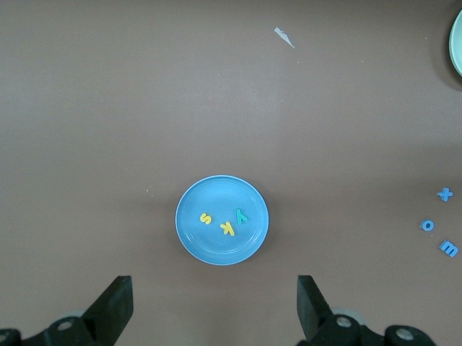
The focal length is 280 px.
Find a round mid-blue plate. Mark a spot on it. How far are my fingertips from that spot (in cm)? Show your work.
Where the fingertips would meet: pixel (215, 281), depth ≈ 16.4 cm
Round mid-blue plate: pixel (221, 220), depth ≈ 61.3 cm
Ahead = object depth - fingertip depth = 61.3 - 16.4 = 44.9 cm
Right of the fingertips ≈ -1.4 cm
Down from the fingertips ≈ 3.4 cm
Straight-line distance = √(ahead² + right² + down²) = √(44.9² + (-1.4)² + 3.4²) = 45.1 cm
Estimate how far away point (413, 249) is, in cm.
63.4
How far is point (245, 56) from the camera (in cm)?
57.2
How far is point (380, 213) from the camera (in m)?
0.62
